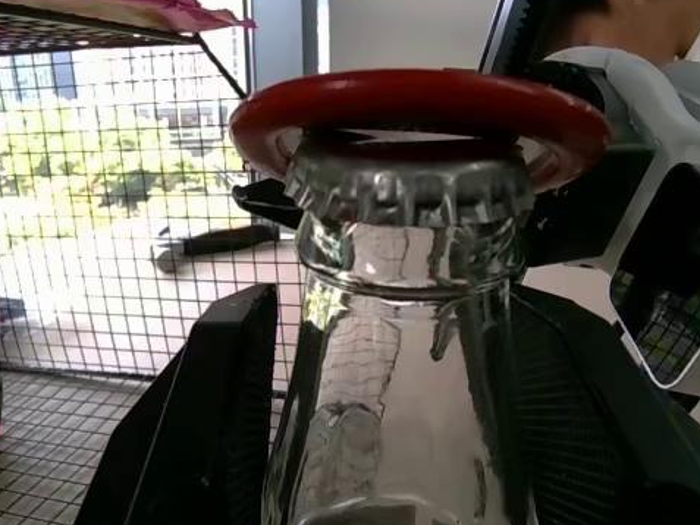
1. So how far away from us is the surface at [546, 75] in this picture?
About 6.1 inches.
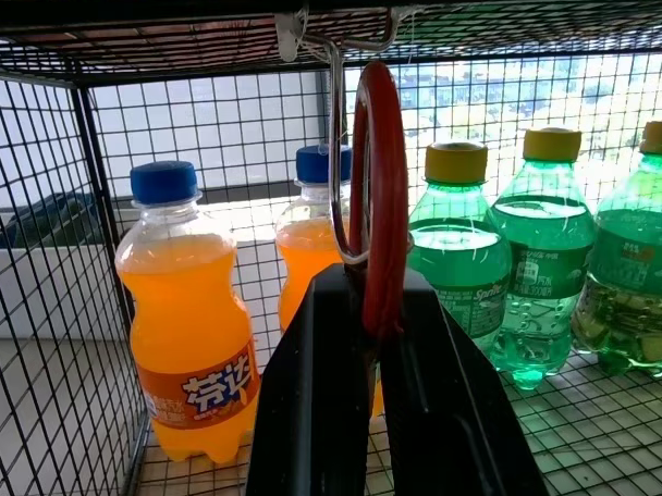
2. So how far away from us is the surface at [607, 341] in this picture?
About 11.5 inches.
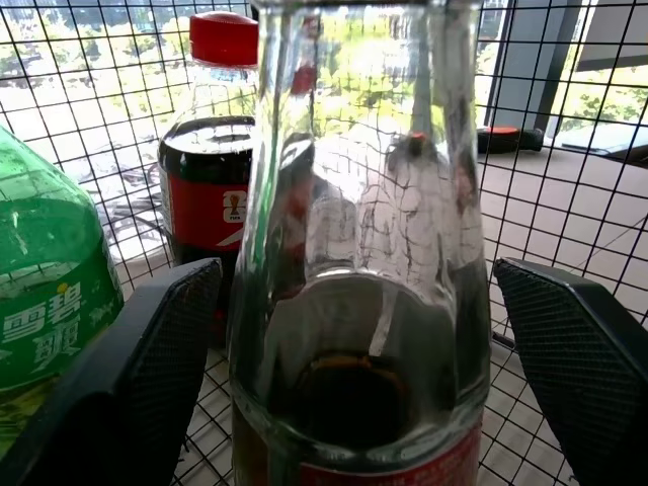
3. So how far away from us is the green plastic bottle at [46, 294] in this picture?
About 4.3 inches.
